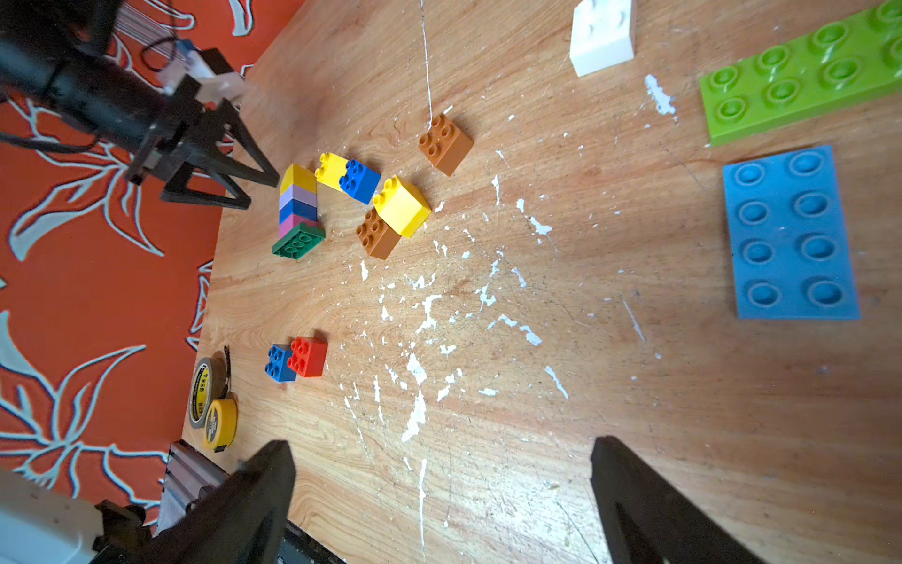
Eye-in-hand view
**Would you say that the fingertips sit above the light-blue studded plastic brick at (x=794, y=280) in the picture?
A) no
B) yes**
A)

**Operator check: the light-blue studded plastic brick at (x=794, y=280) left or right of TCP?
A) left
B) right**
B)

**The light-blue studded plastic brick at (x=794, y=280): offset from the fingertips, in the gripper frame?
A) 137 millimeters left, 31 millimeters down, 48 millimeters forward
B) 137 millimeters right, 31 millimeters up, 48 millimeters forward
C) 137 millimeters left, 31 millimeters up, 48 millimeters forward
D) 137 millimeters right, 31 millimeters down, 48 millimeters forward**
B)

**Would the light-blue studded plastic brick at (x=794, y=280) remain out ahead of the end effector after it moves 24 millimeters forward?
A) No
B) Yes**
B)

